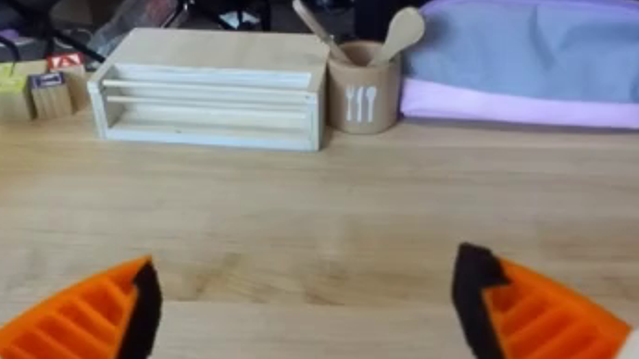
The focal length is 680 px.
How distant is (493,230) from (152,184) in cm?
25.9

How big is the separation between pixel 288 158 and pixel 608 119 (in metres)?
0.27

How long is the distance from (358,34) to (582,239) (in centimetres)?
127.7

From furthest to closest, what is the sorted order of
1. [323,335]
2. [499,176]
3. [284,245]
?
[499,176] → [284,245] → [323,335]

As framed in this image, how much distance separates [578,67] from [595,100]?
3.3cm

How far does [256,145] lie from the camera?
22.45 inches

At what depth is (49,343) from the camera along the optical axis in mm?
139

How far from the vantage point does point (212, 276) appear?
43.7cm

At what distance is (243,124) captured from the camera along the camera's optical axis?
1.897 feet

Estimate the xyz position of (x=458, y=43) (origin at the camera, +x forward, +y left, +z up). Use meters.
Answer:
(0.568, -0.113, 0.111)

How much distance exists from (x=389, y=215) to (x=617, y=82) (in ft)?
0.78

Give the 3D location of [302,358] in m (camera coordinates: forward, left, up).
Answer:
(0.380, 0.010, -0.102)

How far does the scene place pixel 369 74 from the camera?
563 millimetres

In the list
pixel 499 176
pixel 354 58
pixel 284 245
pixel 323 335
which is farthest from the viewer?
pixel 354 58

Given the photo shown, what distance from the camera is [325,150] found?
1.860ft

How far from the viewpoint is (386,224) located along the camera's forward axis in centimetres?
48.5

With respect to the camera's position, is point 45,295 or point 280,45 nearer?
point 45,295

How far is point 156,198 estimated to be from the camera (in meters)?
0.51

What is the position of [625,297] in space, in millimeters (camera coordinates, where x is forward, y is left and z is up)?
(425, -190, -74)

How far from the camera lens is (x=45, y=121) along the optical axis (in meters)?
0.61

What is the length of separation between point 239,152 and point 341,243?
0.14 meters

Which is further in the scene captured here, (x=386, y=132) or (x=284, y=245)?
(x=386, y=132)
